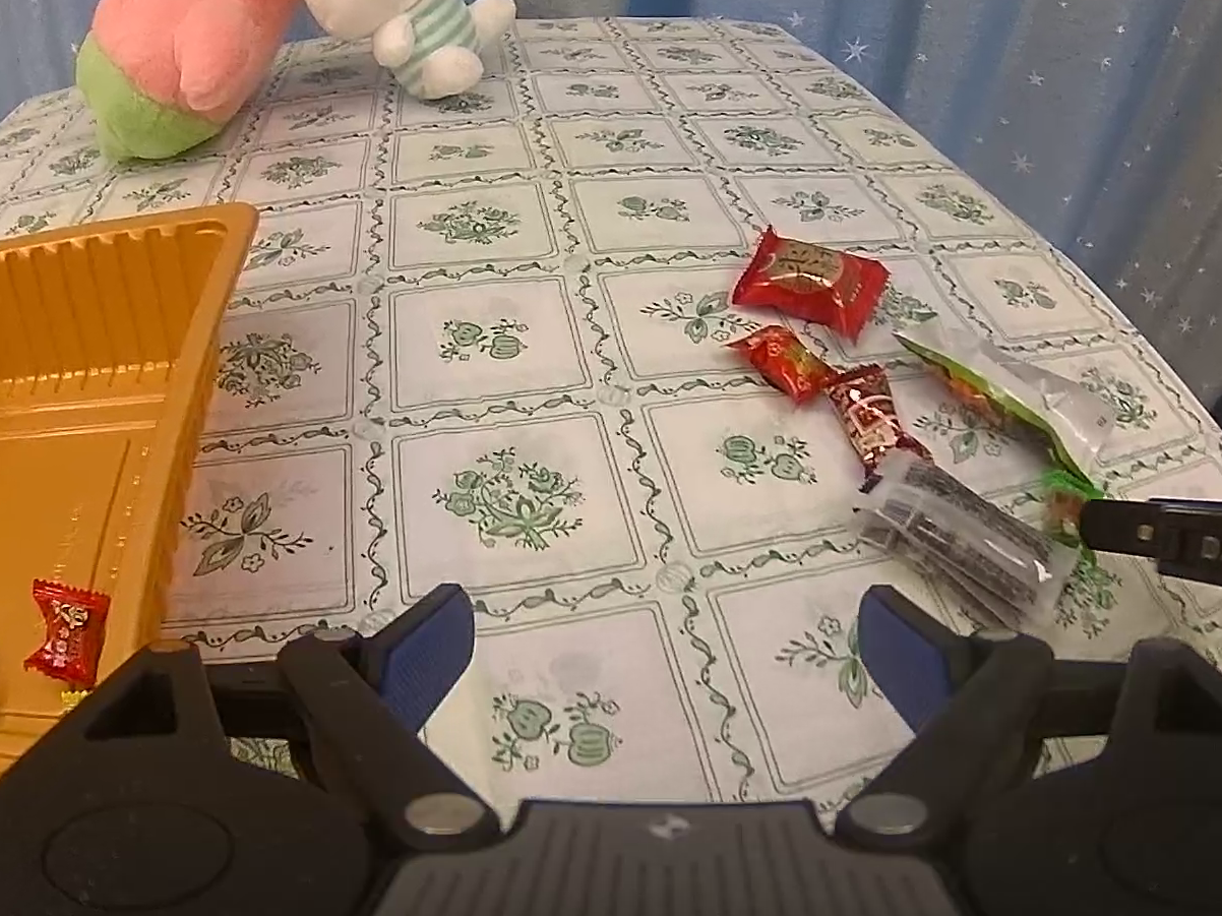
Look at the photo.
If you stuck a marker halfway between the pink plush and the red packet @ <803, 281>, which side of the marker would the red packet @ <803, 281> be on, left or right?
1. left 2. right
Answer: 2. right
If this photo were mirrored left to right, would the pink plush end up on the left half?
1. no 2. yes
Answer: 1. no
